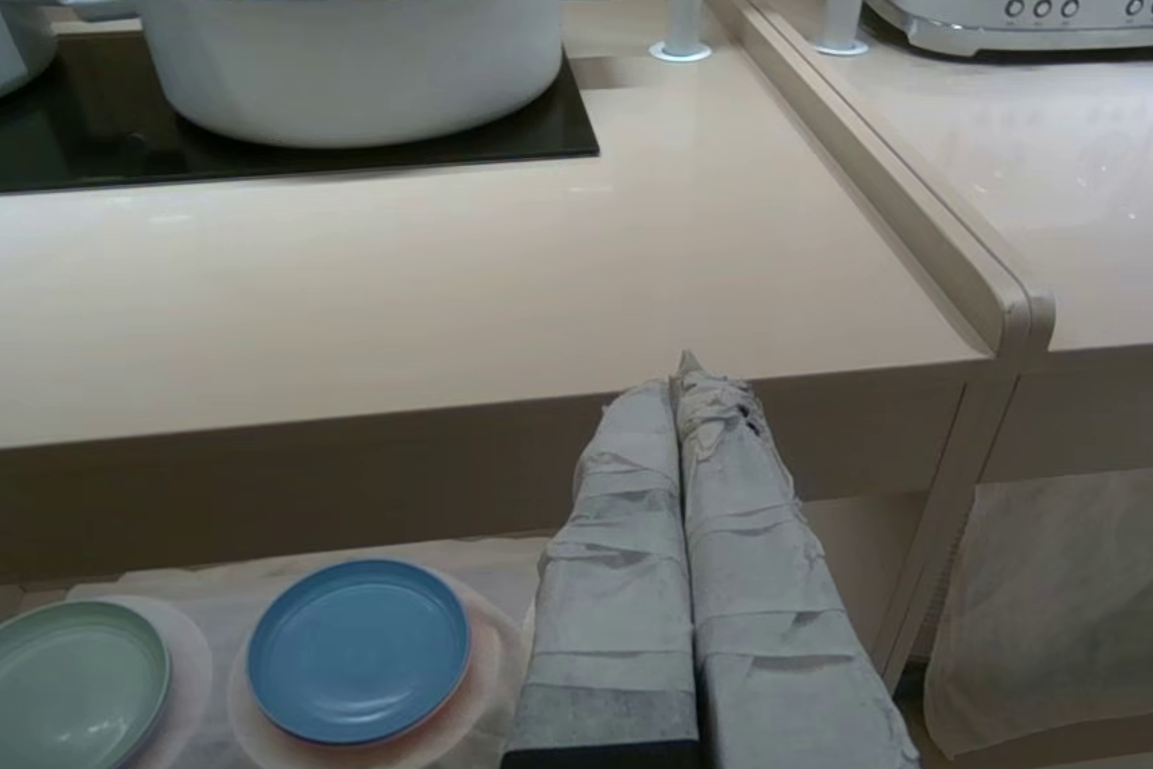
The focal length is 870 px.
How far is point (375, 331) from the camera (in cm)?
44.5
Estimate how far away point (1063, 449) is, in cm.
48.4
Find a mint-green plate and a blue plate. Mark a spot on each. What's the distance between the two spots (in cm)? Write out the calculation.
Mint-green plate: pixel (45, 706), depth ≈ 73.9 cm
Blue plate: pixel (356, 650), depth ≈ 77.6 cm
Gap across the image ≈ 26.1 cm
Depth gap = 77.6 - 73.9 = 3.7 cm
Total distance = √(gap across the image² + depth gap²) = √(26.1² + 3.7²) = 26.4 cm
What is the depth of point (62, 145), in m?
0.626
